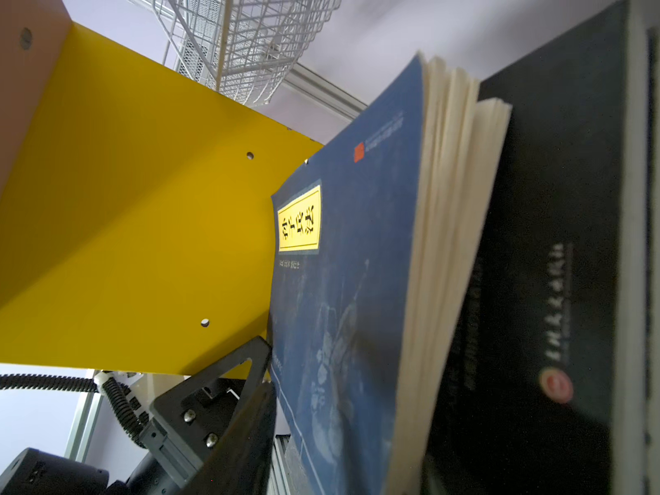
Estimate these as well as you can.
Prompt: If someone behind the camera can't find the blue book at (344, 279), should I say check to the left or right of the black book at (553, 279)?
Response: Left.

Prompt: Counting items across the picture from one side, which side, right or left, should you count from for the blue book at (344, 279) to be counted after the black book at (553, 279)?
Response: Right.

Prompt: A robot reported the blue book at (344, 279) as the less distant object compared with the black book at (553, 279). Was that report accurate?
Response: No.

